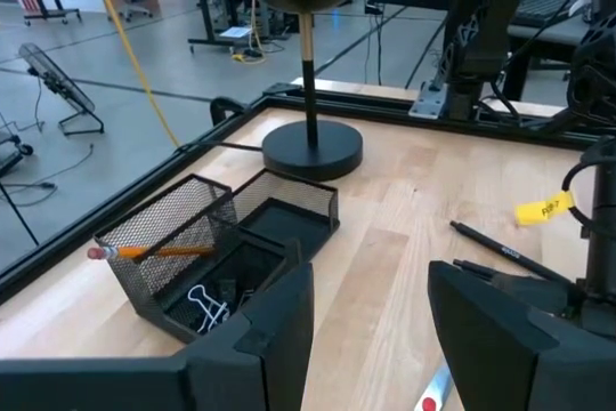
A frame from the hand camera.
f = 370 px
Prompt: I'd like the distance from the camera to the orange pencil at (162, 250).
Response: Roughly 30.2 cm.

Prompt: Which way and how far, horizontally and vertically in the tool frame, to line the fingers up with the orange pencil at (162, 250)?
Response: Left 15.2 cm; down 8.0 cm.

